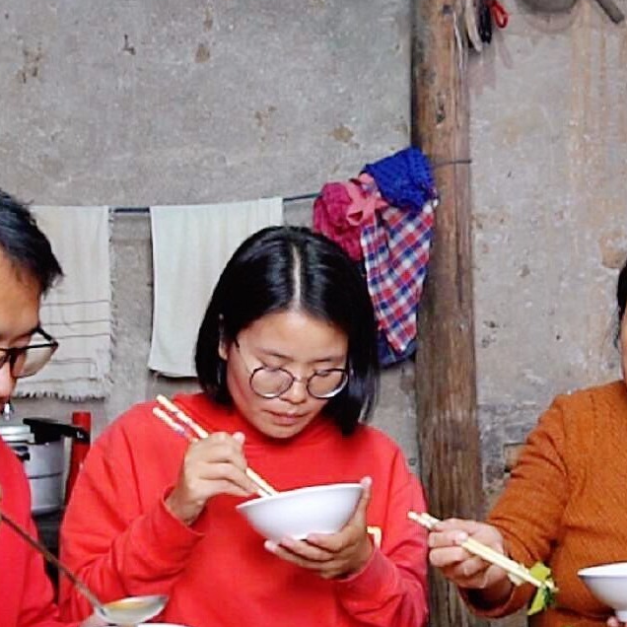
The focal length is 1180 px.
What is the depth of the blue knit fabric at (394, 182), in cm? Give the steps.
Edge pixels: (383, 157), (420, 209)
True size ≈ 22.0 cm
Size in the image = √((420 - 383)² + (209 - 157)²) = 64 px
Depth = focal length × true size / size in the image = 1180 × 22.0 / 64 = 405.6 cm
